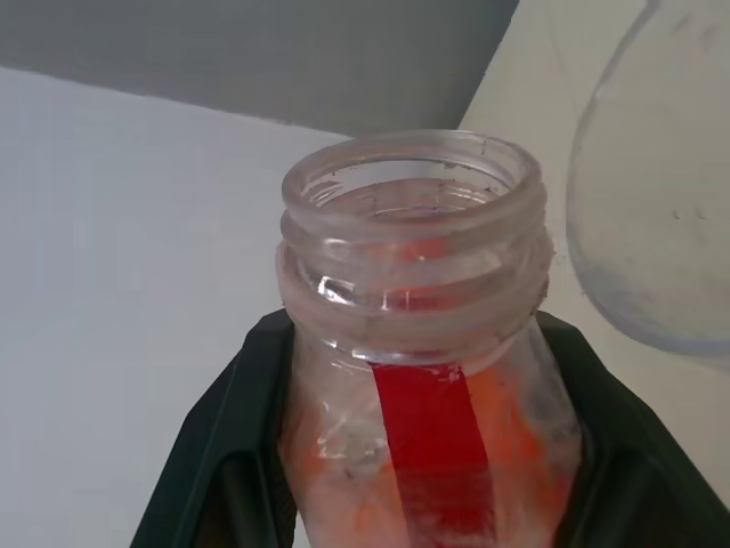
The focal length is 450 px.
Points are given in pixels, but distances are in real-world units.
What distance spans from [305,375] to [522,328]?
0.110 feet

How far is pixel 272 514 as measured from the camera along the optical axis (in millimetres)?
65

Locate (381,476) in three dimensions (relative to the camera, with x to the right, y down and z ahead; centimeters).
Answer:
(0.2, 2.7, 6.2)

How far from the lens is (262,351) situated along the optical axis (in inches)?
2.85

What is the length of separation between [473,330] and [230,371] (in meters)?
0.04

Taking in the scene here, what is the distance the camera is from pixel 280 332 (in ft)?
0.25

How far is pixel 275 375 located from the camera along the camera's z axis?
6.9 centimetres

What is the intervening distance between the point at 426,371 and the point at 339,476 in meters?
0.02

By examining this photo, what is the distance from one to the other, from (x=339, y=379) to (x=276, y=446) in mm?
13

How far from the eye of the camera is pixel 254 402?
65 millimetres

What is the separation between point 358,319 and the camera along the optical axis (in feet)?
0.21

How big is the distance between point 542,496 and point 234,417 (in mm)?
45

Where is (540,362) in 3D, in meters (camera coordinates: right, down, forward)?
(0.026, 0.013, 0.067)

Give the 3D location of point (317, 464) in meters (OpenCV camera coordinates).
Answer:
(-0.007, 0.027, 0.064)

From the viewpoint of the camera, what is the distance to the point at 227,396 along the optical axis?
0.07 m

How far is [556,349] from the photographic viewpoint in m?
0.07

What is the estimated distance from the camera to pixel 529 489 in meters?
0.06
